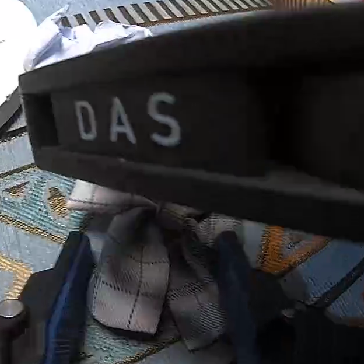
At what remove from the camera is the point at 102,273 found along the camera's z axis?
0.122 m

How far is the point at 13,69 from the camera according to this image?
5.85 inches

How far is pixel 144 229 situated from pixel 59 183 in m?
0.042

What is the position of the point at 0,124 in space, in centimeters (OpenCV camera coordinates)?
(-8.0, -2.4, 14.2)

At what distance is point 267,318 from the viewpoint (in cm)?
8.1

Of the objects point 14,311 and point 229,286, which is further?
point 229,286

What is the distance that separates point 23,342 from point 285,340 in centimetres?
6.1

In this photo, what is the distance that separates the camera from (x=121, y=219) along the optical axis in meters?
0.130

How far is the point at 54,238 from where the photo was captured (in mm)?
128

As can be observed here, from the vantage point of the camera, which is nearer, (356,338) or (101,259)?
(356,338)

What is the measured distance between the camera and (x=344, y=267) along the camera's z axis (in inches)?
5.74

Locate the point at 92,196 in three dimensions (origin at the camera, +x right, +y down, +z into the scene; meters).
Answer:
(-0.033, 0.005, 0.128)

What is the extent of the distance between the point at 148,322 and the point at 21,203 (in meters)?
0.067

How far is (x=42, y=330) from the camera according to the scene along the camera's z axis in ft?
0.246

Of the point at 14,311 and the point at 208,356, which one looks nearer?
the point at 14,311

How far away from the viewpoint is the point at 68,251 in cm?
10.8

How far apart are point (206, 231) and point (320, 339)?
0.210 ft
